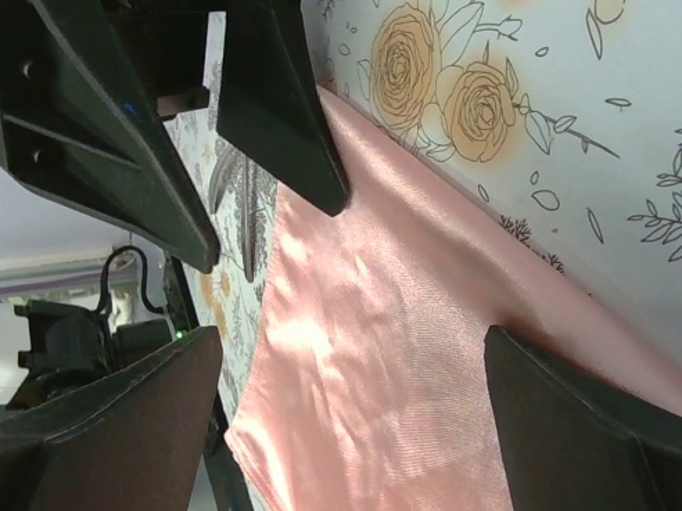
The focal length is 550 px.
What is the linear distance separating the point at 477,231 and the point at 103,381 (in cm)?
10.2

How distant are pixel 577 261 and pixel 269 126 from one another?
0.136m

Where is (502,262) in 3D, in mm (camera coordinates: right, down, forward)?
(44, 2, 147)

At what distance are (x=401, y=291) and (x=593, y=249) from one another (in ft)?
0.257

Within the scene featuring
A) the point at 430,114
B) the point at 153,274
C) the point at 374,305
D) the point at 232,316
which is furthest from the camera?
the point at 153,274

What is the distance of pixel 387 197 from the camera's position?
0.621 feet

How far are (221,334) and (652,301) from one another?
1.137ft

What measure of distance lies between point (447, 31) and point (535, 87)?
0.039 m

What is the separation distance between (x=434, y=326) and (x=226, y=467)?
34.2 centimetres

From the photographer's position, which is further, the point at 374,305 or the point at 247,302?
the point at 247,302

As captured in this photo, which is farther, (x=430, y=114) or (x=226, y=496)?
(x=226, y=496)

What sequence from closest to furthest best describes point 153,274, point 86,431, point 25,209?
point 86,431
point 153,274
point 25,209

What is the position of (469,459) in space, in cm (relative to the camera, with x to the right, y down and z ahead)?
(4.0, 6.3, 16.5)

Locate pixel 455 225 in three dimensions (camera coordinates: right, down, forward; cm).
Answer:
(3.4, -0.9, 16.1)

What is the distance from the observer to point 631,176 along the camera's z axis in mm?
112

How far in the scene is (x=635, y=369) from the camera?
114 mm

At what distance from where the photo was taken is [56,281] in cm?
77.6

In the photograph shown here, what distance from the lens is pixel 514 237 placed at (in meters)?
0.142

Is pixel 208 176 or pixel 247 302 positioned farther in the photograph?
pixel 208 176

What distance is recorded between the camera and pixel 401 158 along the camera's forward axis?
7.17 inches

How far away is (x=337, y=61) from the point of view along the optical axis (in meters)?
0.216

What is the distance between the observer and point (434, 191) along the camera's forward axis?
16.8 centimetres

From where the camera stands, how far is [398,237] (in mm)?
189
